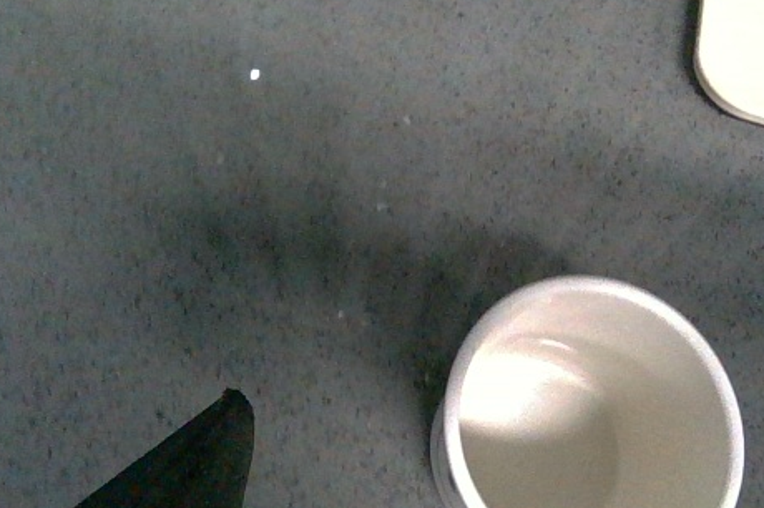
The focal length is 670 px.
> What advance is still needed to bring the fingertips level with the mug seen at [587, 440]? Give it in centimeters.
13cm
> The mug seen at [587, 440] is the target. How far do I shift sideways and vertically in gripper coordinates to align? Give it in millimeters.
Right: 45mm, down: 126mm
